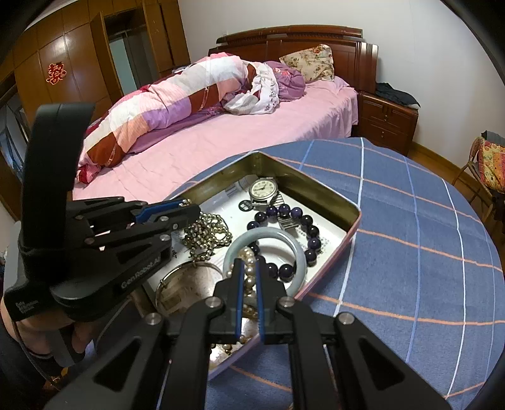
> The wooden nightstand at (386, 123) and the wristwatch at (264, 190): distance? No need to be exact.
61 in
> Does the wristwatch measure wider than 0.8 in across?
yes
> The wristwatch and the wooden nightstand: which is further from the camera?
the wooden nightstand
